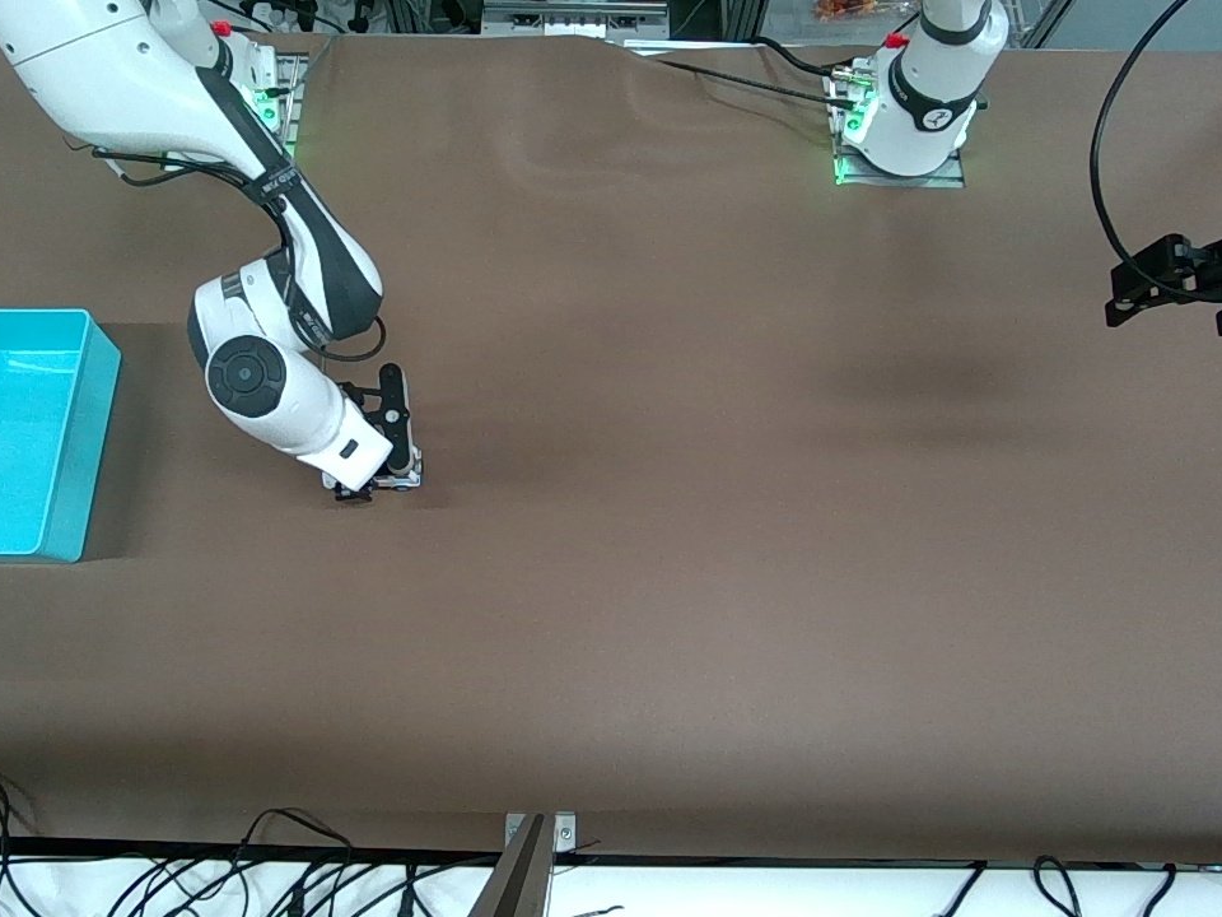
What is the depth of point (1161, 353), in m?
1.159
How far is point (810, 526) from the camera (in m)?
1.075
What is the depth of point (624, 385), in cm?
114.1
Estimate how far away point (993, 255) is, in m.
1.202
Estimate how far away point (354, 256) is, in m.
0.768
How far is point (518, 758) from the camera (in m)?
0.984
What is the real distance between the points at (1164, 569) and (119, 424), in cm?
137.9
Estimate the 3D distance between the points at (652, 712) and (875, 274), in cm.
69.2
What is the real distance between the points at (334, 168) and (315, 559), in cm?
59.5
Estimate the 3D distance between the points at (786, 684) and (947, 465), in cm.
36.9
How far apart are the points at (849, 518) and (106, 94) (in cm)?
92.5
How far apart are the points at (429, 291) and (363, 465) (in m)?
0.422
